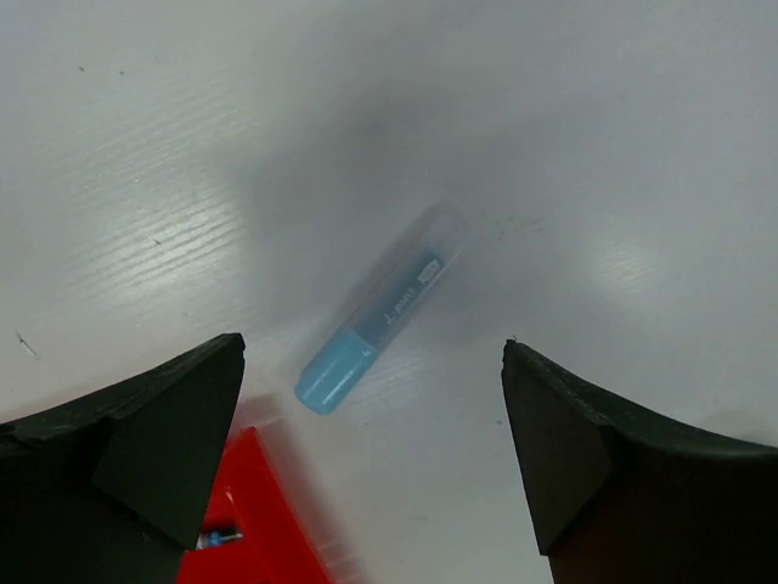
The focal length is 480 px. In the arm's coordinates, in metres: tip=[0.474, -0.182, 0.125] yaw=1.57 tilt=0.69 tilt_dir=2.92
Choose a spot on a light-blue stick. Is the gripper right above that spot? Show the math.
Light-blue stick: pixel (379, 314)
Spot straight below the gripper: (344, 290)
Gap right in the image ≈ 0.016 m
Gap up in the image ≈ -0.010 m
Image right, in the arm's axes = (cos(yaw), sin(yaw)) = (cos(1.57), sin(1.57)) = (0.001, 1.000)
Image up, in the arm's axes = (-sin(yaw), cos(yaw)) = (-1.000, 0.001)
Move = gap right × image right + gap up × image up = 0.016 × (0.001, 1.000) + (-0.010) × (-1.000, 0.001) = (0.010, 0.016) m
Goal = tip + move = (0.474, -0.182) + (0.010, 0.016) = (0.484, -0.166) m
Distance to move = √(0.010² + 0.016²) = 0.019 m
Lined up (within 0.02 m)? 0.019 < 0.02, so yes
